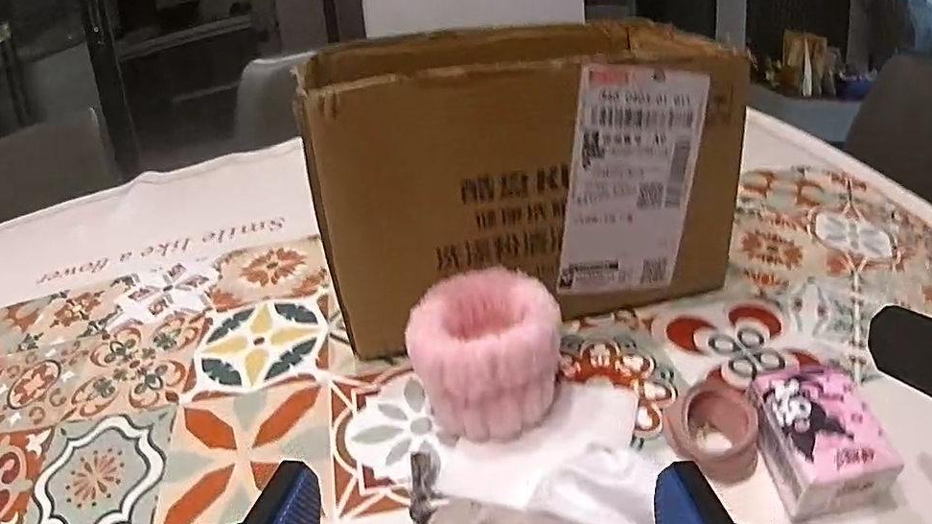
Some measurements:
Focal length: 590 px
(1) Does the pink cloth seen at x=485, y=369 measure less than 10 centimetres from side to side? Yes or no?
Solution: Yes
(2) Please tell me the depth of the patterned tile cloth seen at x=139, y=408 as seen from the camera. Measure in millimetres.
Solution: It's 297 millimetres away.
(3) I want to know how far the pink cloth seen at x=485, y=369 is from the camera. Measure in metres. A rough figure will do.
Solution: About 0.24 metres from the camera.
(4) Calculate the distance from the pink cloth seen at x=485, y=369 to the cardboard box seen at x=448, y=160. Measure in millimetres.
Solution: It comes to 97 millimetres.
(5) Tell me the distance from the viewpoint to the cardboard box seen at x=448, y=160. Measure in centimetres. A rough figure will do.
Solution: 26 centimetres, roughly.
